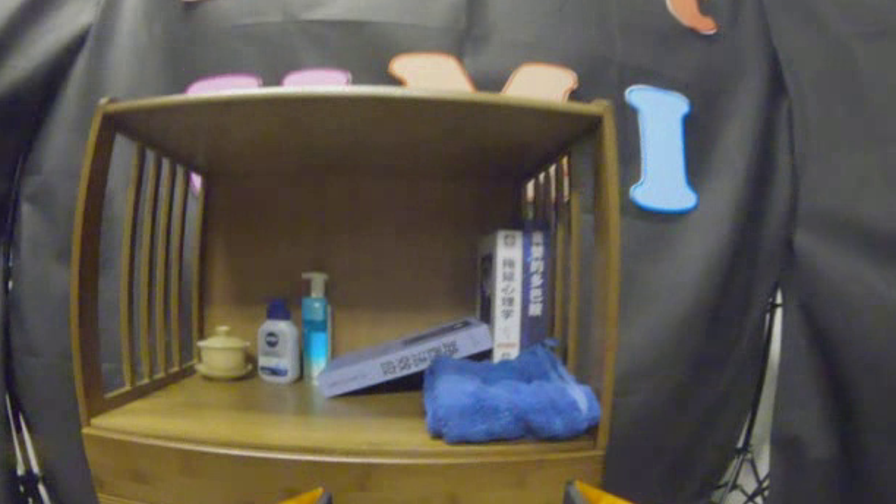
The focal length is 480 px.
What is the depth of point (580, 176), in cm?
56.5
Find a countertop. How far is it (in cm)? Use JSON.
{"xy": [281, 418], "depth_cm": 50.9}
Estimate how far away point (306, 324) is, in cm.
70.3
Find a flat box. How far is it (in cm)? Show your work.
Pixel: (401, 358)
Edge pixels: (323, 382), (490, 332)
Size in pixels = √((490 - 323)² + (382 - 332)²) = 174 px
Physical size ≈ 23.8 cm
Depth = focal length · physical size / size in pixels = 480 · 23.8 / 174 = 65.7 cm
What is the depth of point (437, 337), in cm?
67.0
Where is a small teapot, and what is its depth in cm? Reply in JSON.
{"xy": [223, 353], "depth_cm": 66.0}
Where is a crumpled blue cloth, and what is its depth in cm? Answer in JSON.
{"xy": [510, 396], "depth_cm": 45.6}
